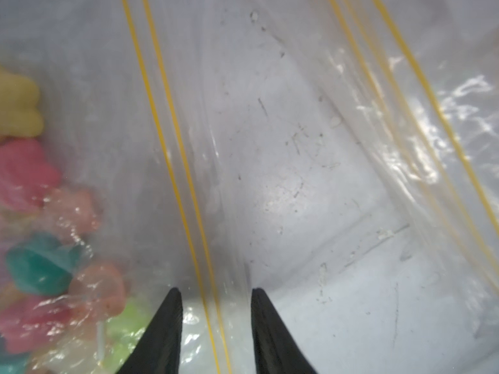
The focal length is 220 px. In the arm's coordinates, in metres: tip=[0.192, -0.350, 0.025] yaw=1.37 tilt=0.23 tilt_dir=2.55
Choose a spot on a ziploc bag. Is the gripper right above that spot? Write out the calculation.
Ziploc bag: pixel (71, 216)
Going straight down, the gripper lands at: (219, 289)
Error right in the image ≈ -0.056 m
Error up in the image ≈ 0.040 m
Image right, in the arm's axes = (cos(yaw), sin(yaw)) = (cos(1.37), sin(1.37)) = (0.199, 0.980)
Image up, in the arm's axes = (-sin(yaw), cos(yaw)) = (-0.980, 0.199)
Move = error right × image right + error up × image up = -0.056 × (0.199, 0.980) + 0.040 × (-0.980, 0.199) = (-0.050, -0.047) m
Target = tip + move = (0.192, -0.350) + (-0.050, -0.047) = (0.142, -0.397) m
Distance to move = √((-0.050)² + (-0.047)²) = 0.069 m
Lined up (within 0.02 m)? 0.069 ≥ 0.02, so no
